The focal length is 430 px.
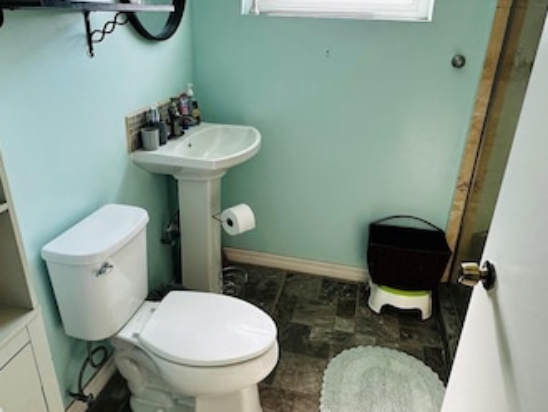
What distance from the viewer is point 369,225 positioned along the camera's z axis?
2.32 m

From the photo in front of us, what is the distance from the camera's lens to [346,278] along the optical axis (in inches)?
97.9

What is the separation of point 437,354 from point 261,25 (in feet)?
5.70

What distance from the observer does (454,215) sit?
220 cm

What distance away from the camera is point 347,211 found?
233 centimetres

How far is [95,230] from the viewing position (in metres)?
1.40

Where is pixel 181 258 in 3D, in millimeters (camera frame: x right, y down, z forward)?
(-444, 250, 2083)

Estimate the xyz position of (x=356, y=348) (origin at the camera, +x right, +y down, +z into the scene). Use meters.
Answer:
(0.38, 0.65, 2.00)

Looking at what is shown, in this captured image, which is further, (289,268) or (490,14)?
(289,268)

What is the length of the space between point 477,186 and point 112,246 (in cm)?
171

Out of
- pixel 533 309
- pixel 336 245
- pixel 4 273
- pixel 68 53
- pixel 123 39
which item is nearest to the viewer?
pixel 533 309

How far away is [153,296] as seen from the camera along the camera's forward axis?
2.02 meters

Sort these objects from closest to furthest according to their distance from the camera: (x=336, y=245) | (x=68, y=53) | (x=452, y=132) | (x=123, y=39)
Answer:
(x=68, y=53)
(x=123, y=39)
(x=452, y=132)
(x=336, y=245)

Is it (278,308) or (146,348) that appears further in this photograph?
(278,308)

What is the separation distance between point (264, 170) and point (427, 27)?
1044 mm

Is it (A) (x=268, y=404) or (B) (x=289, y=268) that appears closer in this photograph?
(A) (x=268, y=404)

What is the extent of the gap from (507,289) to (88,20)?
4.60 feet

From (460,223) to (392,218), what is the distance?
341 millimetres

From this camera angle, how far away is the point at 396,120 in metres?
2.09

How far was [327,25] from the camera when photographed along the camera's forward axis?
1985 mm

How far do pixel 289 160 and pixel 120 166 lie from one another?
2.99 feet

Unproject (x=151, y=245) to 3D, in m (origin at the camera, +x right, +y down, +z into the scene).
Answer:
(-0.57, 0.18, 2.03)

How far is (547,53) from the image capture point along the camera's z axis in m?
0.75
